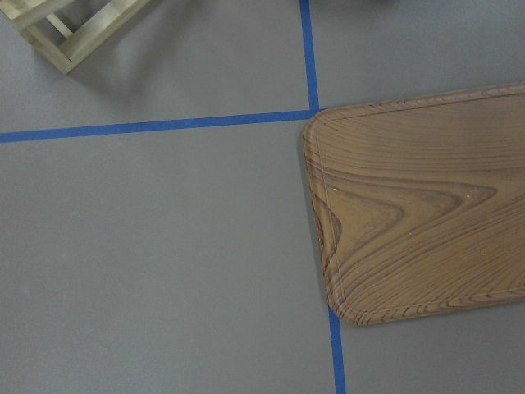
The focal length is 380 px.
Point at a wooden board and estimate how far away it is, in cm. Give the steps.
Pixel: (416, 180)
Endpoints: (412, 99), (441, 312)
Apparent size = sqrt((441 - 412)^2 + (312 - 99)^2) = 215 px
Real size ≈ 21.3 cm
Distance from the camera = focal length * real size / apparent size = 380 * 21.3 / 215 = 37.6 cm
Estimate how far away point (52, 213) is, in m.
0.39
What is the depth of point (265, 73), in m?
0.40
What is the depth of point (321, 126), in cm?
38.3
